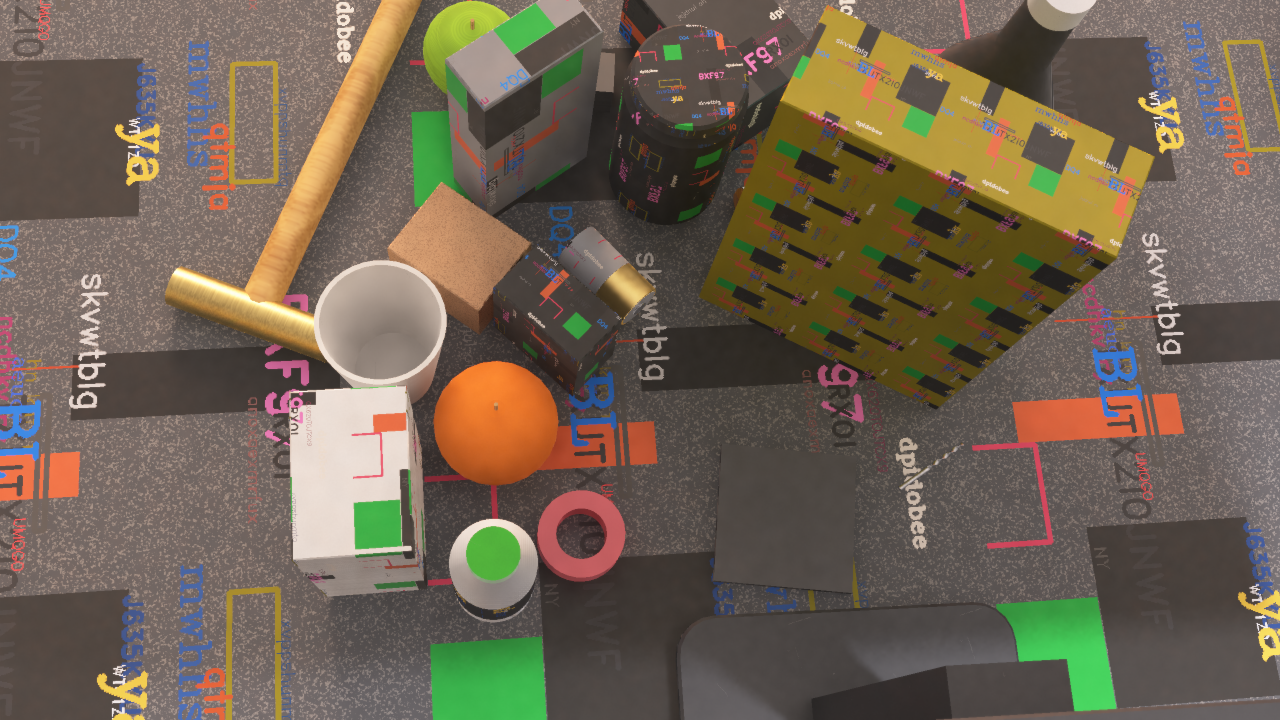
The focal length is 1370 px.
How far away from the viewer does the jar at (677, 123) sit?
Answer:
about 80.8 centimetres
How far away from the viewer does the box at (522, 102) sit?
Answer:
about 80.1 centimetres
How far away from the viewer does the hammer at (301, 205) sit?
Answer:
about 89.8 centimetres
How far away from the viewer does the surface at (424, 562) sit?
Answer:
about 83.9 centimetres
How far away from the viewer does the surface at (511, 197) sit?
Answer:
about 92.3 centimetres
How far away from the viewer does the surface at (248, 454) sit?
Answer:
about 87.3 centimetres
